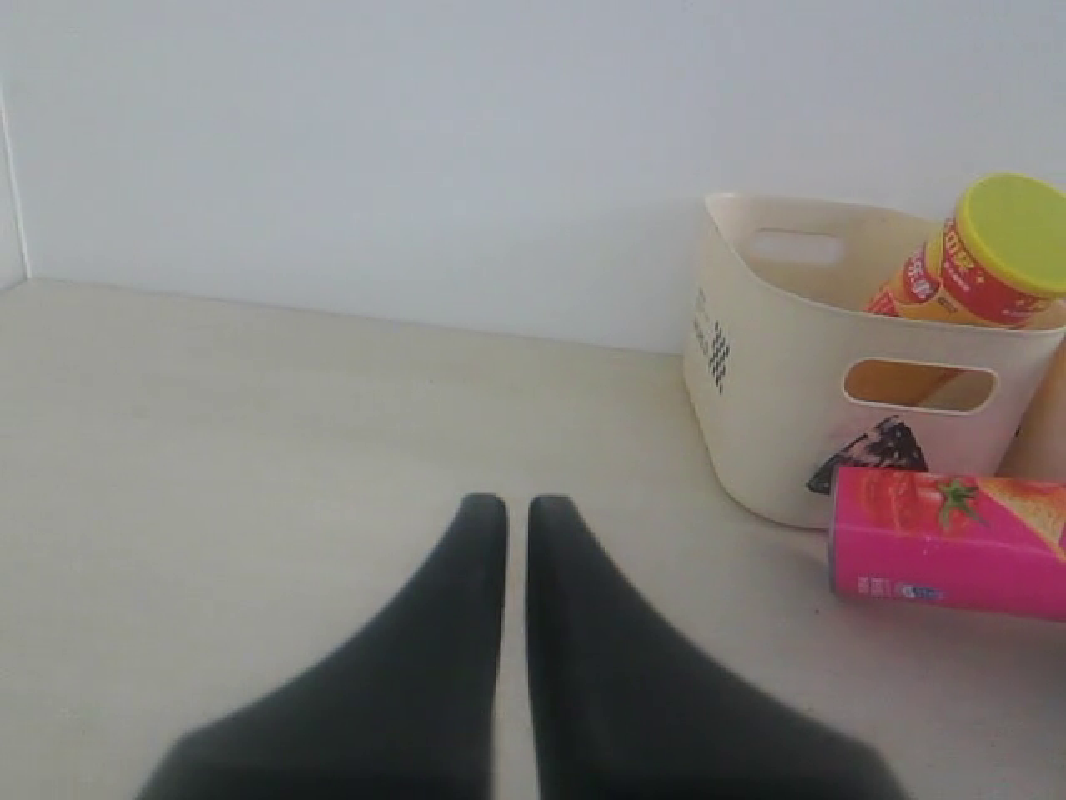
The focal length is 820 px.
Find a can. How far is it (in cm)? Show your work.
Pixel: (916, 537)
Endpoints: (944, 605), (958, 476)
Size in the image = √((958 - 944)² + (605 - 476)²) = 130 px
True size ≈ 5.4 cm
Depth = focal length × true size / size in the image = 820 × 5.4 / 130 = 34.1 cm
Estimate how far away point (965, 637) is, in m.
0.39
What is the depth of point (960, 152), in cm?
56.5
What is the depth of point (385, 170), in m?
0.60
